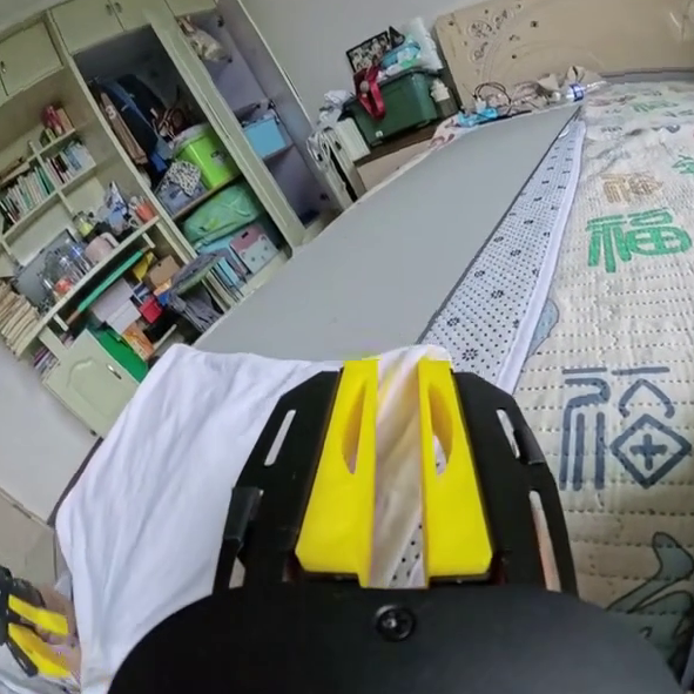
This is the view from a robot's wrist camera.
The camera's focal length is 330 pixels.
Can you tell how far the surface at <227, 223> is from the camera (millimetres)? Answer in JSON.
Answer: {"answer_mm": 2742}
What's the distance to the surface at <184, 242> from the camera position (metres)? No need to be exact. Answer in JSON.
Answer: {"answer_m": 2.46}
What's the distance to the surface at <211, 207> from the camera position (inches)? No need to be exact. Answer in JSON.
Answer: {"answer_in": 105}
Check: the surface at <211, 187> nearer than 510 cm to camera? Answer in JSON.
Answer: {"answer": true}
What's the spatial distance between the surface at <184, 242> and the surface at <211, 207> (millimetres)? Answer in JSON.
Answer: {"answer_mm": 434}
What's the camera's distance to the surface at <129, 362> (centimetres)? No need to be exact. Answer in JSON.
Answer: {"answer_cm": 237}
